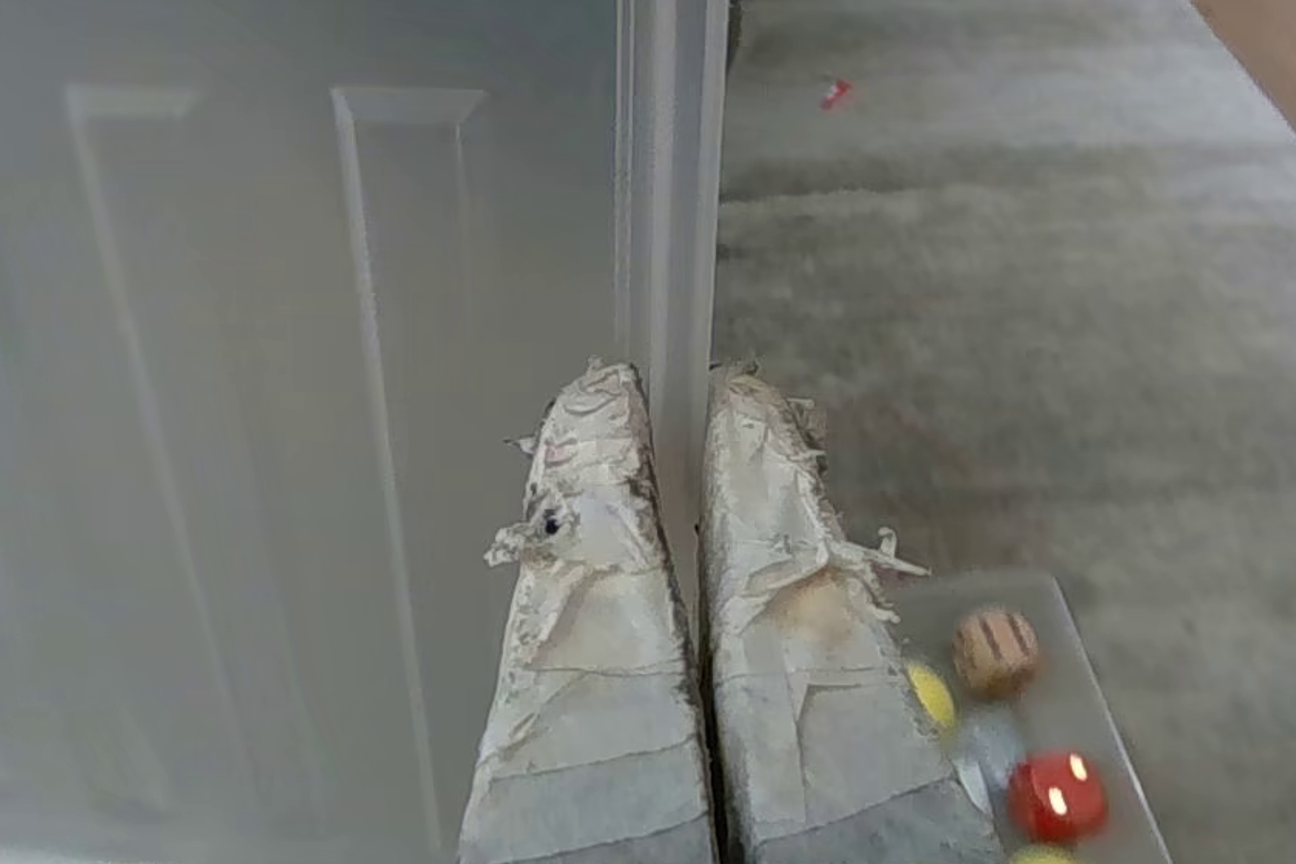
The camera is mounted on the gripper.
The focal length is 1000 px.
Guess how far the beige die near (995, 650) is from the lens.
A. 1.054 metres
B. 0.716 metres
B
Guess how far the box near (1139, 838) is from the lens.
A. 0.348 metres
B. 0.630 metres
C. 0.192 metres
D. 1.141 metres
B
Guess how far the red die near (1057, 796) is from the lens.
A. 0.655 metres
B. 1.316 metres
A
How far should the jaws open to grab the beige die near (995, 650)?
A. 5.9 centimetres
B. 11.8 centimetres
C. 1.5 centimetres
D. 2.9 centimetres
A
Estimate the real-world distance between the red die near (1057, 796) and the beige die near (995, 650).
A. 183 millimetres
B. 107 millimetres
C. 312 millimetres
B
